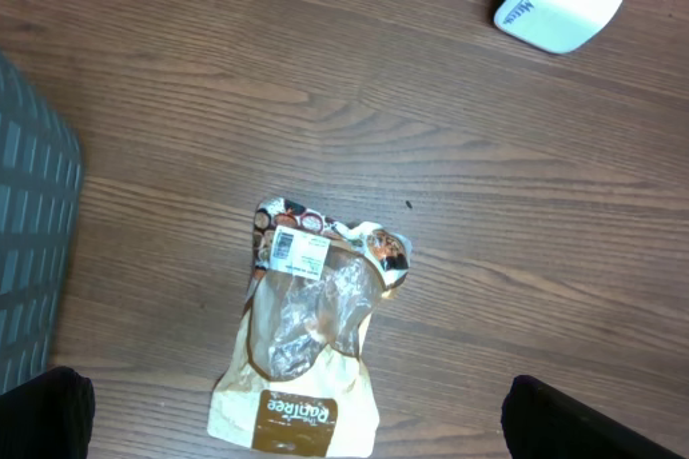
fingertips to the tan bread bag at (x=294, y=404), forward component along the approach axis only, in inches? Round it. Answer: 8
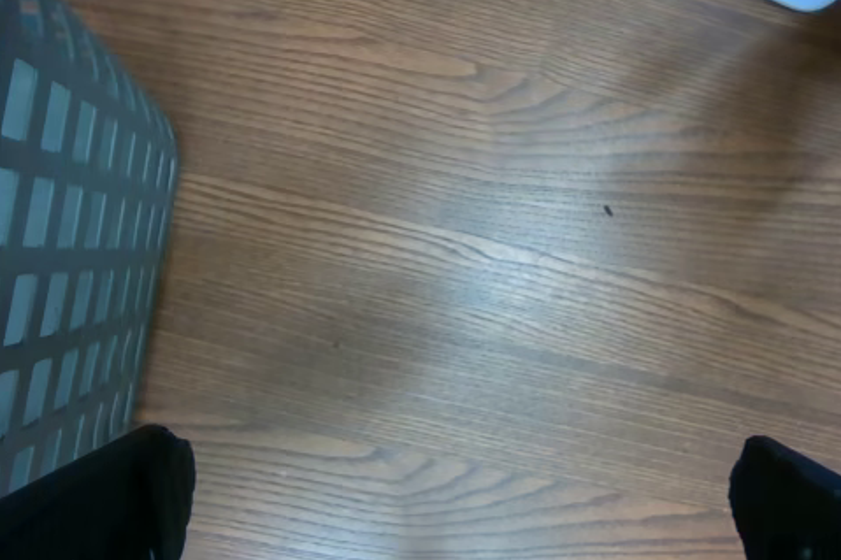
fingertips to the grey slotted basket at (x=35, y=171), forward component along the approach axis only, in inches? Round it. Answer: 5
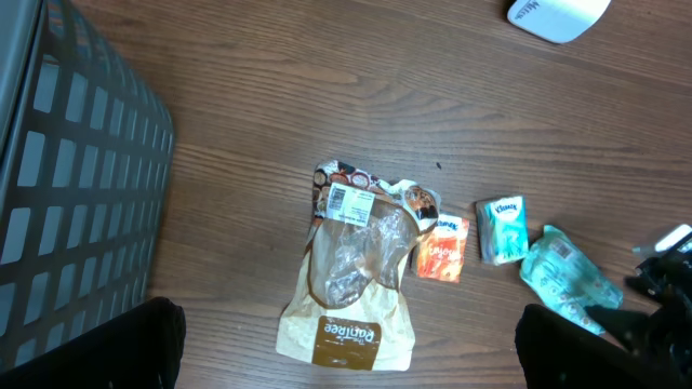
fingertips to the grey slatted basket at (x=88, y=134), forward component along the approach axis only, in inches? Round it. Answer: 5
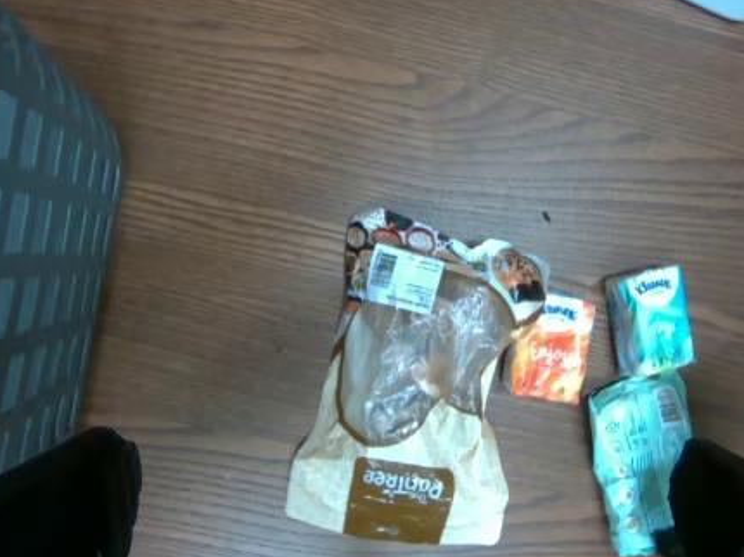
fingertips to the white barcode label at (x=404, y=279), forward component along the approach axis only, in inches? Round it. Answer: 10
